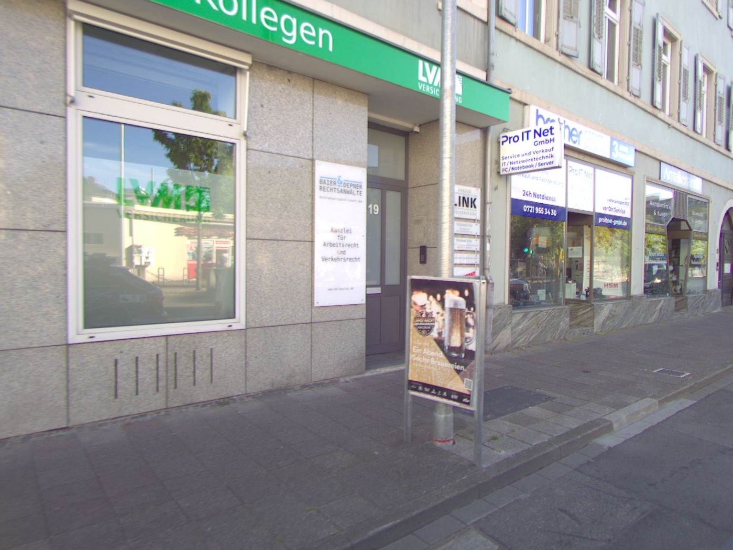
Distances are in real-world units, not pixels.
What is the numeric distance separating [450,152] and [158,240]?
2680 millimetres

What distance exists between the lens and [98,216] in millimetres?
4073

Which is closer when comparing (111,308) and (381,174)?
(111,308)

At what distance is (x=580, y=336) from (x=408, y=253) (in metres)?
3.80

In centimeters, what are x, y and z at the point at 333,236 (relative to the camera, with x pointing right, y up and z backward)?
(-38, 42, -542)

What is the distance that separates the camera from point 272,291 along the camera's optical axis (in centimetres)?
498

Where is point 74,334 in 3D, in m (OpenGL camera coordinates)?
(-2.34, -0.45, -3.94)

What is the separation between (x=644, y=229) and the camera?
1059 centimetres

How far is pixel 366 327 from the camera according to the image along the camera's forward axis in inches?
227

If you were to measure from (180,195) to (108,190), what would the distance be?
1.87ft

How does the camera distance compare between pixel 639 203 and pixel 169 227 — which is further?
pixel 639 203

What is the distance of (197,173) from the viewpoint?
448cm

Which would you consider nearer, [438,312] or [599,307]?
[438,312]

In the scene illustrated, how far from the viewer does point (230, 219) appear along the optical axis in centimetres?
471

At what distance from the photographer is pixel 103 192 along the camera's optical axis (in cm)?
406

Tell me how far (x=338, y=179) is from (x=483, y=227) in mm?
2679

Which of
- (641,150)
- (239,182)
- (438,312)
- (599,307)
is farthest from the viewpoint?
(641,150)

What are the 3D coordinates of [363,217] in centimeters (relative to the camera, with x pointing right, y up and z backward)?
(-4, 77, -656)

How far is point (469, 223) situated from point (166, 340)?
14.1 ft

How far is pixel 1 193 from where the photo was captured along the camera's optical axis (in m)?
3.63

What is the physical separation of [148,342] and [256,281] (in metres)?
1.11

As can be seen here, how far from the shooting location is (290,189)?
505 cm

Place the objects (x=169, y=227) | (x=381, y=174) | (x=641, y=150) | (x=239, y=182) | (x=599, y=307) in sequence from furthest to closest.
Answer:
(x=641, y=150), (x=599, y=307), (x=381, y=174), (x=239, y=182), (x=169, y=227)
